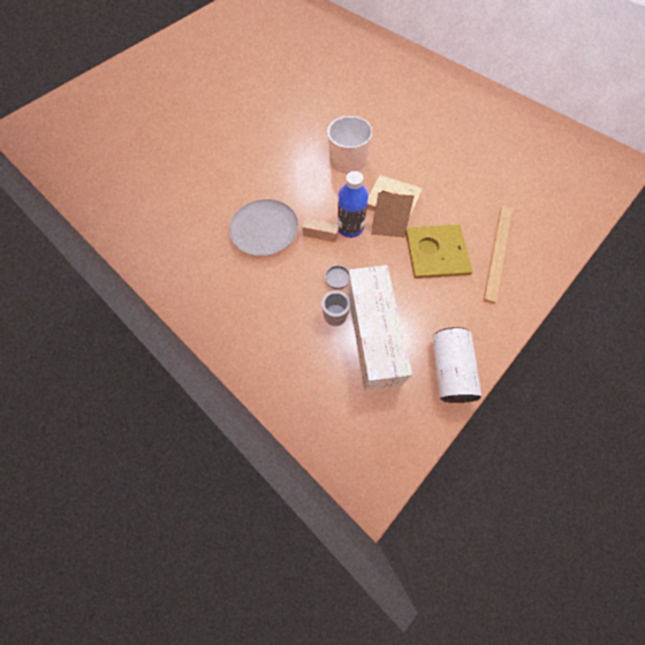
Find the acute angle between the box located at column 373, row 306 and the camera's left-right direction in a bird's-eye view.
roughly 83 deg
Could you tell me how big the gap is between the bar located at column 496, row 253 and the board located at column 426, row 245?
roughly 33 mm
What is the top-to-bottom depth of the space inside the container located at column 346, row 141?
roughly 75 mm
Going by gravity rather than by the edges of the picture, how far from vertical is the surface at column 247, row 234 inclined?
roughly 90 deg
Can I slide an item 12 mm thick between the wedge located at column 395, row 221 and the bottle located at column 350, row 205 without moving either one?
yes
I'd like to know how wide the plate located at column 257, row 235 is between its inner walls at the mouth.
roughly 151 mm
